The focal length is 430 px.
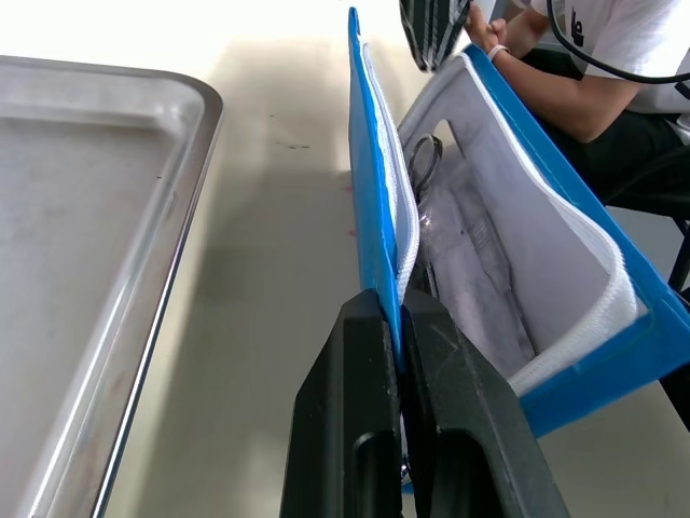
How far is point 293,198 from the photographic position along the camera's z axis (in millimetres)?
222

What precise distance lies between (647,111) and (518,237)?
936 millimetres

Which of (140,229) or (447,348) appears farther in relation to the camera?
(140,229)

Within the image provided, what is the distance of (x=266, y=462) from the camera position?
0.435 ft

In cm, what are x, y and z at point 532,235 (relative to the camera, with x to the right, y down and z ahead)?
(5.4, -0.7, 12.3)

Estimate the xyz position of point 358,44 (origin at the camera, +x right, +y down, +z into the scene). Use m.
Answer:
(0.005, -0.079, 0.156)

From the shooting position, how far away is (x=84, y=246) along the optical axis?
0.607ft

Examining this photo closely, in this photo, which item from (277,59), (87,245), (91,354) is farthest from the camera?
(277,59)

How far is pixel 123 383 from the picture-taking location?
0.121 meters

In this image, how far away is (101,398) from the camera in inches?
4.65

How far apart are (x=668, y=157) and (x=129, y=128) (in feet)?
3.252

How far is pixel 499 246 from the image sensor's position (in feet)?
0.460

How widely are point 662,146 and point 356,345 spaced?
3.403 feet

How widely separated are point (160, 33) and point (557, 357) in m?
0.397

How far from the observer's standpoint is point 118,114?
25.7cm

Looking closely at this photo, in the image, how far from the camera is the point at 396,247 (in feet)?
0.308

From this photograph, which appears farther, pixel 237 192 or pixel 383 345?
pixel 237 192

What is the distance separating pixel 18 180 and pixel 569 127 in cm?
88.0

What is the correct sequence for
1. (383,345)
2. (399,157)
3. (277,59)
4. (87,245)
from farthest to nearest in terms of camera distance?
(277,59)
(87,245)
(399,157)
(383,345)

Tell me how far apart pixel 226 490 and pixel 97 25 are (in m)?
0.398

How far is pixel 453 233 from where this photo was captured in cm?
16.2

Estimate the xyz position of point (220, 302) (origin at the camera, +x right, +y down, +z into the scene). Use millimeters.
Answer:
(-51, 18, 171)

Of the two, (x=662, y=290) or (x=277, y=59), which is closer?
(x=662, y=290)
